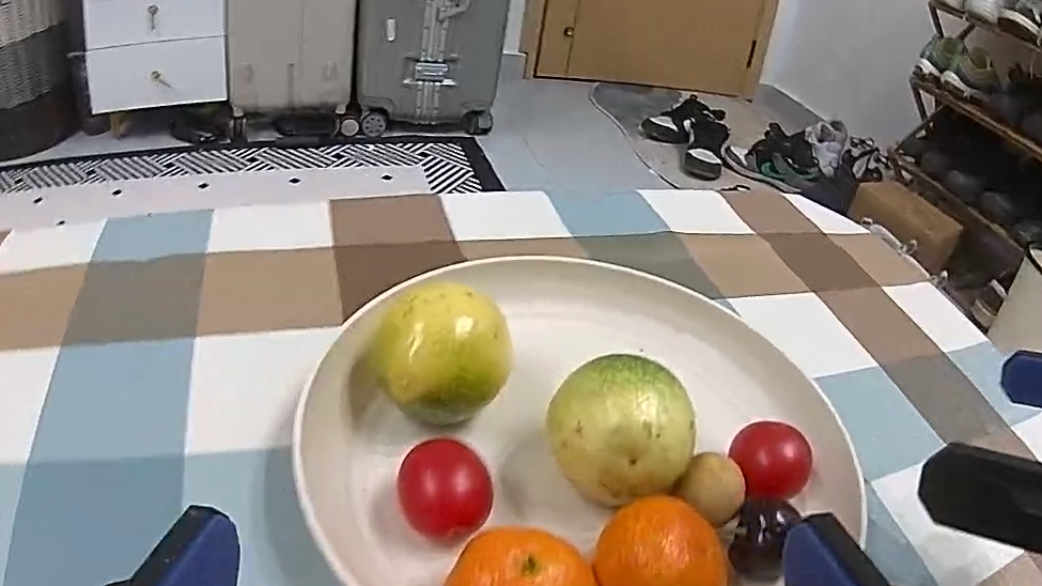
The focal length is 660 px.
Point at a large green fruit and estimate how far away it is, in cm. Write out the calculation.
Location: (620, 427)
Edges: (551, 448), (693, 407)
Size in pixels = √((693 − 551)² + (448 − 407)²) = 148 px
True size ≈ 5.2 cm
Distance = focal length × true size / size in pixels = 660 × 5.2 / 148 = 23.2 cm
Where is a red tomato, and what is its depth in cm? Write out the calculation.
Location: (441, 480)
Edges: (400, 507), (486, 471)
Size in pixels = √((486 − 400)² + (507 − 471)²) = 93 px
True size ≈ 3.2 cm
Distance = focal length × true size / size in pixels = 660 × 3.2 / 93 = 22.7 cm
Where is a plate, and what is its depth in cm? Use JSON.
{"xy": [572, 311], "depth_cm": 33.1}
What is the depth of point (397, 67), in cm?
160.6
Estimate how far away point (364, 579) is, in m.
0.19
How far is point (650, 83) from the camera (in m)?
2.40
